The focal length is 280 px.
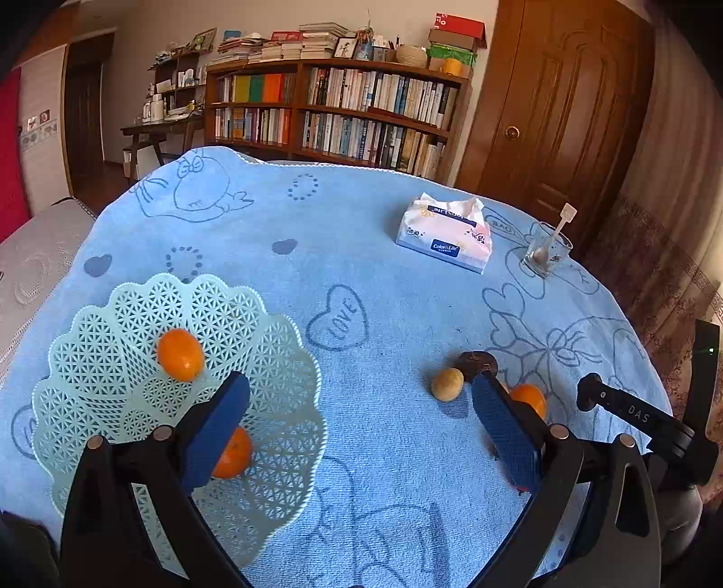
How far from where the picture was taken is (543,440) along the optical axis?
0.206ft

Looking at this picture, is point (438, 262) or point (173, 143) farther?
point (173, 143)

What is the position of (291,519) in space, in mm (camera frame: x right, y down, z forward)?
(-31, 102, 94)

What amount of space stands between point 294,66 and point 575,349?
164.8 cm

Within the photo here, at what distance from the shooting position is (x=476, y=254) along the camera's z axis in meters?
0.341

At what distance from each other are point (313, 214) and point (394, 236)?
0.122m

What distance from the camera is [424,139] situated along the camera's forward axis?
109.3cm

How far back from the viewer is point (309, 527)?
0.127m

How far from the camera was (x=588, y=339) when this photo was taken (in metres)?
0.299

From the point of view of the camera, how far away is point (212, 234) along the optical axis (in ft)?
1.028

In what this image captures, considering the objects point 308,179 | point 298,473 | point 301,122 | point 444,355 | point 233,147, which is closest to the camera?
point 298,473

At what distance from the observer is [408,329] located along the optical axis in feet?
0.878

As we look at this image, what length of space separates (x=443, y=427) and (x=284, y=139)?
1629mm

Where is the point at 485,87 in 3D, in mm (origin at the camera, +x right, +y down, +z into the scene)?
(611, -1003, 950)

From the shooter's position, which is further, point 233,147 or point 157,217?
point 233,147

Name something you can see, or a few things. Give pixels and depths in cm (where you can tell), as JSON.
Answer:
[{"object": "lattice basket", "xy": [103, 361]}, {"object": "glass", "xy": [547, 253]}, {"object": "tissue pack", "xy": [444, 237], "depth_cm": 34.1}]

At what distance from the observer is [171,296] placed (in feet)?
0.631

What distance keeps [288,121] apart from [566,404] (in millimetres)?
1660
